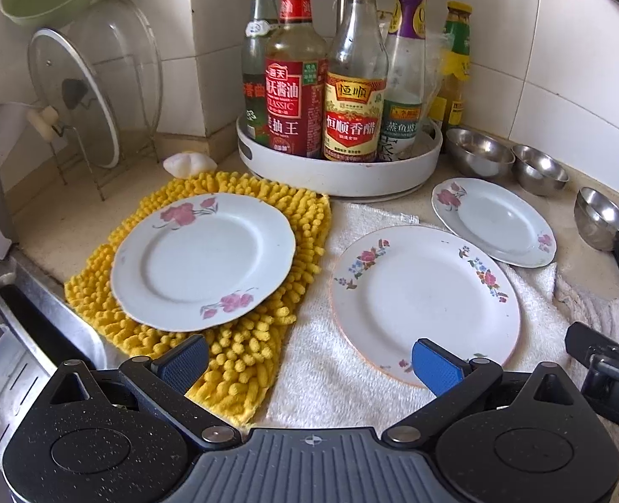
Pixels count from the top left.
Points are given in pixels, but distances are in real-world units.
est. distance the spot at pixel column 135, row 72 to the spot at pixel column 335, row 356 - 44.4 cm
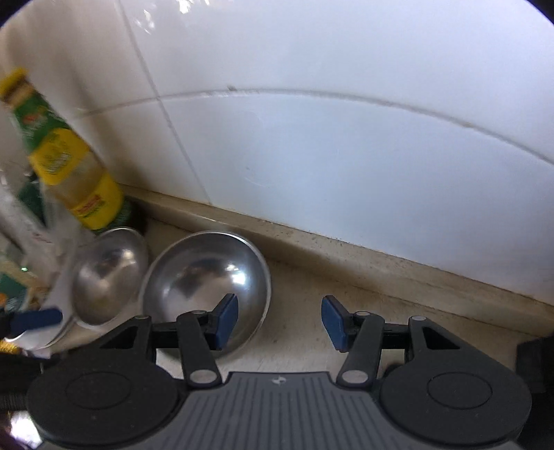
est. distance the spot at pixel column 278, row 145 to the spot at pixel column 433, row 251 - 13.7 cm
